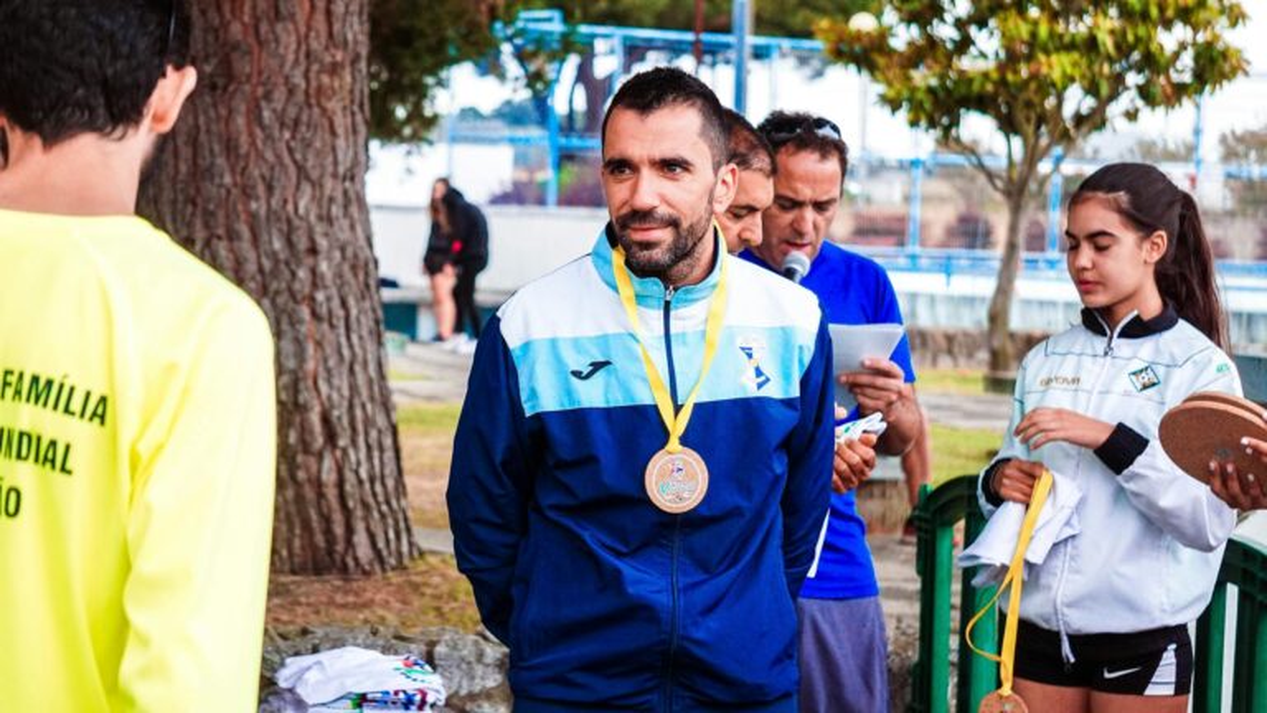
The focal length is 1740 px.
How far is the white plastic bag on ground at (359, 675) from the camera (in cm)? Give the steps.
Endpoints: (274, 680), (443, 680)
Physical size ≈ 37.6 cm
Apparent size = 443 - 274 = 169 px
Distance from the camera = focal length × physical size / apparent size = 1740 × 37.6 / 169 = 387.1 cm
